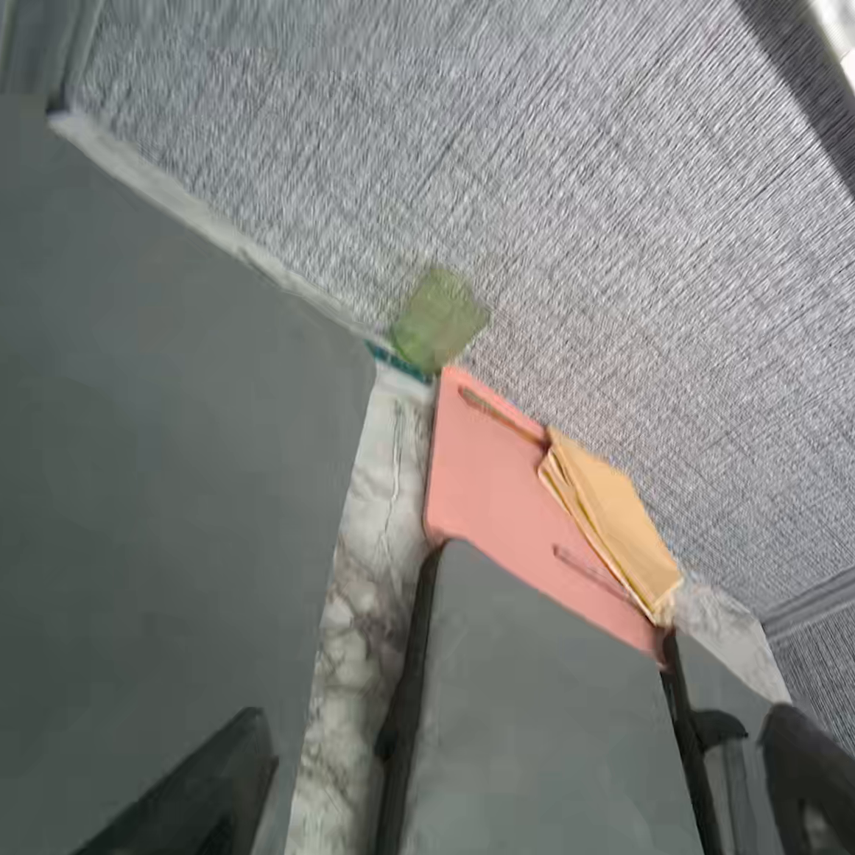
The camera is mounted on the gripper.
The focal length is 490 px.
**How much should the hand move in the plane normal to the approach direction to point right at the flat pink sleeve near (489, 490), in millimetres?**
Move the gripper 10 mm left and 184 mm down.

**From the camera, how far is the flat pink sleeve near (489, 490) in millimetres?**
The depth is 514 mm.

